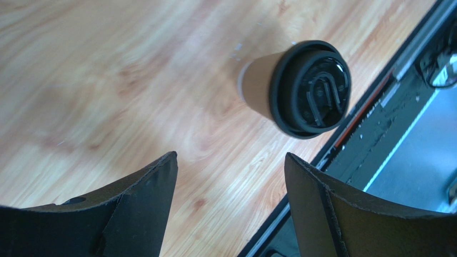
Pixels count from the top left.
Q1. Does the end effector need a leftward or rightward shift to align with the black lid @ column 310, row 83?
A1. right

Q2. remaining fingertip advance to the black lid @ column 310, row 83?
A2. 7cm

